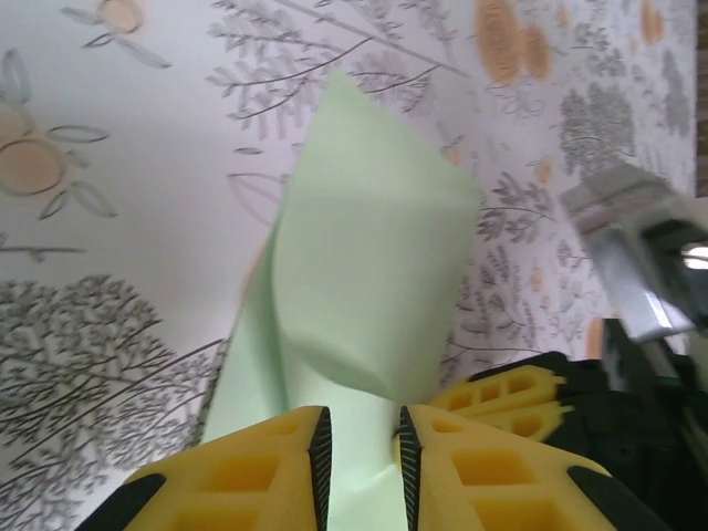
### Tell me how far into the scene pixel x=83, y=450 sits, measured from the camera.
About 9.7 cm.

### Tell me how far into the scene pixel x=517, y=459 sits, measured from the camera.
About 6.9 cm.

### Tell me how far into the scene pixel x=615, y=273 sits, measured from the camera.
About 10.7 cm.

### Tell me how far into the scene pixel x=191, y=397 sits, measured from the camera.
About 11.3 cm.

### Tell me how far into the scene pixel x=691, y=331 sits, measured from the camera.
About 10.2 cm.

### Tell me how far into the scene pixel x=645, y=225 sits, measured from the camera.
About 9.9 cm.

### I need to know: is pixel x=436, y=181 over 29 cm from the camera?
Nope.

### Report the point-to-point distance between pixel x=436, y=181 and pixel x=645, y=225.
About 9.3 cm.

